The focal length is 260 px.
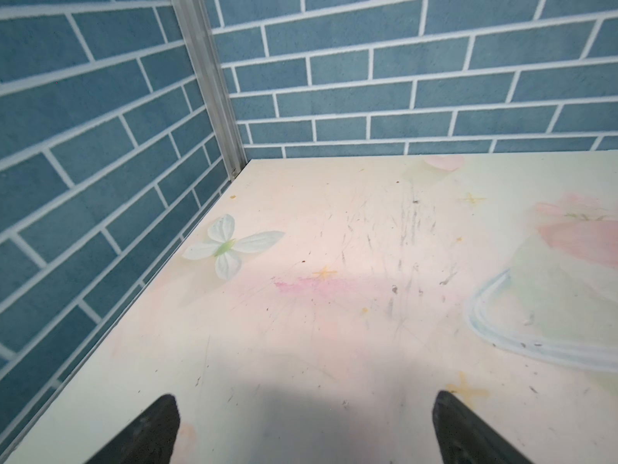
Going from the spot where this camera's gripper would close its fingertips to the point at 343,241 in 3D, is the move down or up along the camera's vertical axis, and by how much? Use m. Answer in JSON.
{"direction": "up", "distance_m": 0.046}

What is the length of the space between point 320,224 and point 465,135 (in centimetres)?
28.7

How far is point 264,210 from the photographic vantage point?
354mm

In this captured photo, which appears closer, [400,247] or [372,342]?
[372,342]

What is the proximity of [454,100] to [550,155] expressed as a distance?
144 millimetres

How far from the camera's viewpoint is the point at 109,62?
293mm

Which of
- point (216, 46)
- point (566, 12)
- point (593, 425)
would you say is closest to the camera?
point (593, 425)

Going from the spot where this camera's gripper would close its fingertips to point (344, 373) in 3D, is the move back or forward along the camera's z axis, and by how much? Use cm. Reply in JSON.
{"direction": "forward", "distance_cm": 8.9}

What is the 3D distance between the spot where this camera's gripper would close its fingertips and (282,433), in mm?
90

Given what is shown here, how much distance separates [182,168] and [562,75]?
1.742ft

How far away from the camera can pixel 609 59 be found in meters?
0.341

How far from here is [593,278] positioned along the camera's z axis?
21.5cm

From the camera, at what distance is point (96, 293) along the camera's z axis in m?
0.280

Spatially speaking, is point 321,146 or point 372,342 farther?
point 321,146

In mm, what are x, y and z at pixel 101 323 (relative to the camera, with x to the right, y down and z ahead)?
(-239, 98, 284)

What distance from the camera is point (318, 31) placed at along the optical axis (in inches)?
15.40

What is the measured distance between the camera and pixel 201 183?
0.451 meters

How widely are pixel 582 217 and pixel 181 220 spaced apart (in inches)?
19.54

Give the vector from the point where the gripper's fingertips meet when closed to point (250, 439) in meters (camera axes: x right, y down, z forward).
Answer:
(-0.034, 0.065, 0.065)

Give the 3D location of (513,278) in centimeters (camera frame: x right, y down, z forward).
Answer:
(17.3, 3.8, 22.3)

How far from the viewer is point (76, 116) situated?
0.854 feet

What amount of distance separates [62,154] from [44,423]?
0.712 ft

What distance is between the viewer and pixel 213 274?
0.896 feet

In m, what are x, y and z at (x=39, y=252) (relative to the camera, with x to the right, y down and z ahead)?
(-0.247, 0.017, 0.230)

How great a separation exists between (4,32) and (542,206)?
51.2 centimetres

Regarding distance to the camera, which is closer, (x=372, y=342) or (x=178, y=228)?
(x=372, y=342)

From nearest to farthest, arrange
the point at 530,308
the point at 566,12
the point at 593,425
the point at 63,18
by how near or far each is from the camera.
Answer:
the point at 593,425
the point at 530,308
the point at 63,18
the point at 566,12
